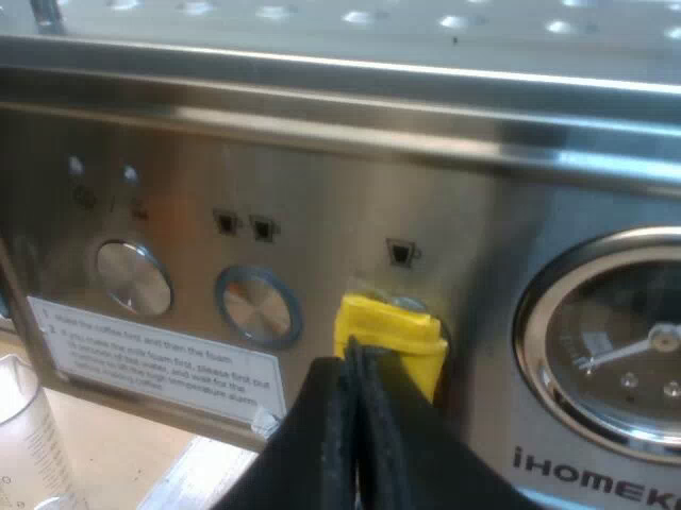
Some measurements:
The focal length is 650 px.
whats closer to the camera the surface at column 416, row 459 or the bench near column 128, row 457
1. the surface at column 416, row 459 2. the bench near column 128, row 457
1. the surface at column 416, row 459
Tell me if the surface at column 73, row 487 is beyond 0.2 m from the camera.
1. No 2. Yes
2. Yes
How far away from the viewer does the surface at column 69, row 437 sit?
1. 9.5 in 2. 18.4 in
2. 18.4 in
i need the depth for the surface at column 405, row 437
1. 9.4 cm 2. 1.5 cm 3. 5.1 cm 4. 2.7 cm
1. 9.4 cm
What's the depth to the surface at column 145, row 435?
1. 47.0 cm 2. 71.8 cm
1. 47.0 cm
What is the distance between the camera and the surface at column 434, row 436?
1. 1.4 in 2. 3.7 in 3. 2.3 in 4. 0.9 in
2. 3.7 in
